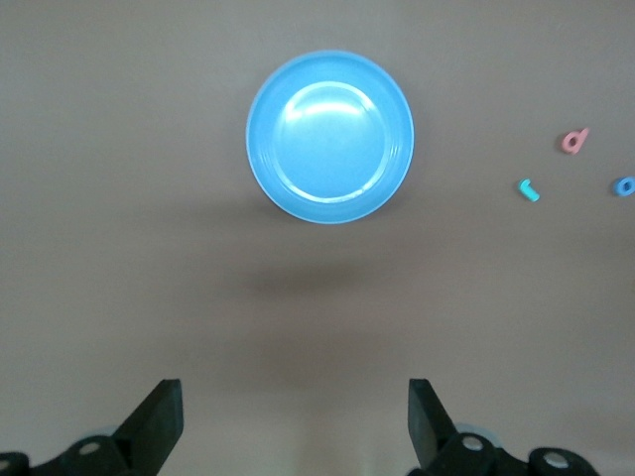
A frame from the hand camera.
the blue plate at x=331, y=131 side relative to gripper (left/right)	right
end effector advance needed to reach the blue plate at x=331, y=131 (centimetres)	31.6
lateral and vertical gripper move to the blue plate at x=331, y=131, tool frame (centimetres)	right: 2.3 and up: 16.9
